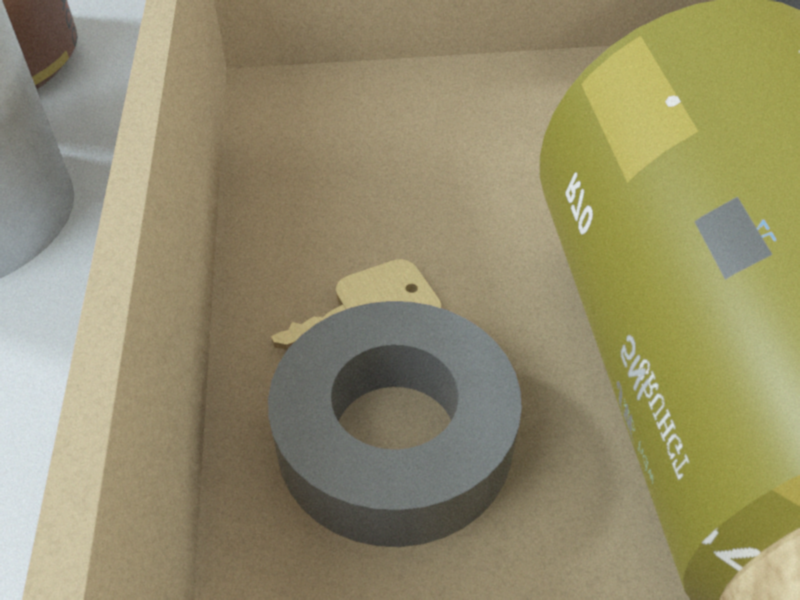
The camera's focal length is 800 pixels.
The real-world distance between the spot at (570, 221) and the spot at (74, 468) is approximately 13 cm.
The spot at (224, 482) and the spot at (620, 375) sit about 10 cm from each other.
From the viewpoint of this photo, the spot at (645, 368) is 16 cm away.
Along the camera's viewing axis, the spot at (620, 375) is 18 cm out.
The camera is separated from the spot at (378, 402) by 22 cm.
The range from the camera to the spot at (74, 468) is 13 cm.
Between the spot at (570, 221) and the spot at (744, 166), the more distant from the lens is the spot at (570, 221).
